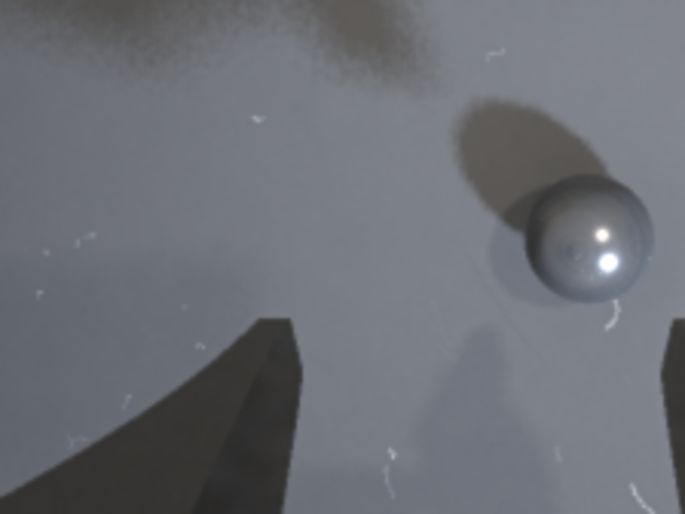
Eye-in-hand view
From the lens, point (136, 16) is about 293 mm away.
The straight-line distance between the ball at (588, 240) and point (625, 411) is 78 mm.
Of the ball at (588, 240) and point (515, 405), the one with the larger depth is point (515, 405).
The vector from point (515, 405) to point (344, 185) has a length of 102 mm.
